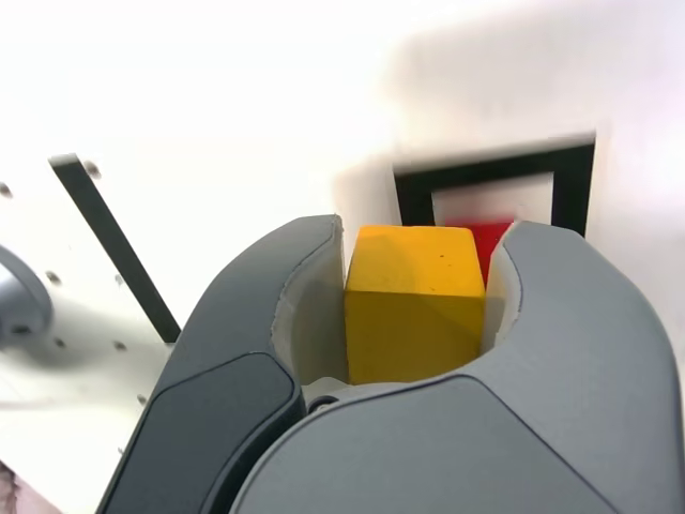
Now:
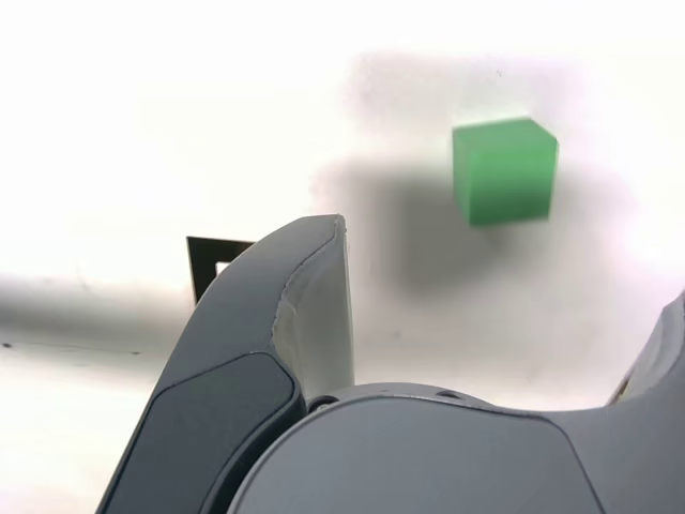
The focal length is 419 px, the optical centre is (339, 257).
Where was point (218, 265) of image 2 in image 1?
[434, 194]
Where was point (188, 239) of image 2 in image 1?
[398, 173]
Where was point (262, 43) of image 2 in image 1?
out of view
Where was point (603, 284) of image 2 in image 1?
out of view
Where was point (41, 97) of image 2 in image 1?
[219, 39]
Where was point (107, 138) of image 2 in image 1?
[295, 67]
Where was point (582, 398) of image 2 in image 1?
out of view
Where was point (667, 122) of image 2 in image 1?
out of view
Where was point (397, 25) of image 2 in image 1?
out of view
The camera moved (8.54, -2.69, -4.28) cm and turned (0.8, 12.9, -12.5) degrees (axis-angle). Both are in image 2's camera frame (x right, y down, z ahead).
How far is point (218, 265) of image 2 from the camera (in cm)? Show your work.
Same point in image 1: (434, 194)
Lens distortion: small
Corrected for the turn = (434, 194) rotated by (-0.8, -12.9, 12.5) degrees = (349, 213)
Parallax in x = 349 - 218 = 131 px
Pixels from centre = 349 - 339 = 10 px
Depth = (focal length * move right - pixels from centre * move ahead) / parallax = (419 * 8.54 - 10 * (-4.28)) / 131 = (3578.26 - (-42.8)) / 131 = 3621.06 / 131 = 27.6 cm
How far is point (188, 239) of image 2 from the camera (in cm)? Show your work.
Same point in image 1: (398, 173)
Lens distortion: small
Corrected for the turn = (398, 173) rotated by (-0.8, -12.9, 12.5) degrees = (320, 184)
Parallax in x = 320 - 188 = 132 px
Pixels from centre = 320 - 339 = -19 px
Depth = (focal length * move right - pixels from centre * move ahead) / parallax = (419 * 8.54 - (-19) * (-4.28)) / 132 = (3578.26 - 81.32) / 132 = 3496.94 / 132 = 26.5 cm
